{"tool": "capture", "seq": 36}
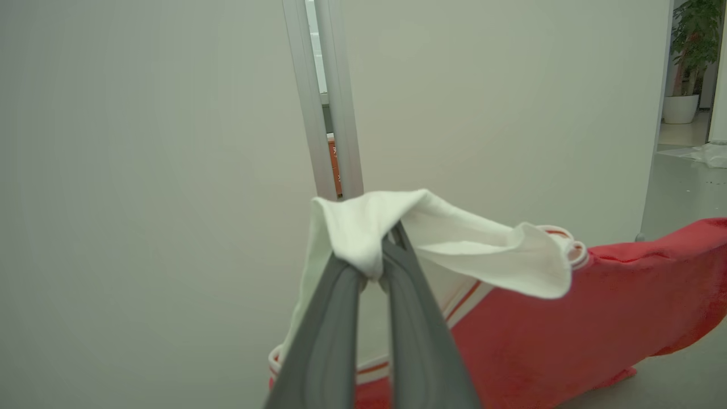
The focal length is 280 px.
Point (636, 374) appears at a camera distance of 37 cm.
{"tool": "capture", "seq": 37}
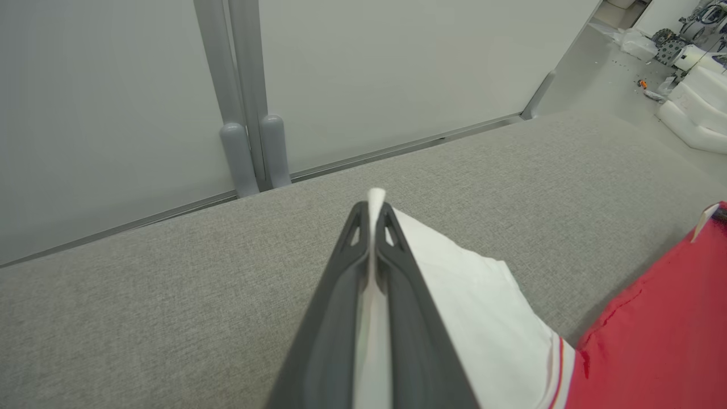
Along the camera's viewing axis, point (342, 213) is 22 cm out.
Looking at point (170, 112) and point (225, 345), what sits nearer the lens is point (225, 345).
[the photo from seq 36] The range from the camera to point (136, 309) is 39 cm.
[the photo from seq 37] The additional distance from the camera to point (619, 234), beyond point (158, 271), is 8 cm.
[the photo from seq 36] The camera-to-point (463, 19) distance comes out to 46 cm.
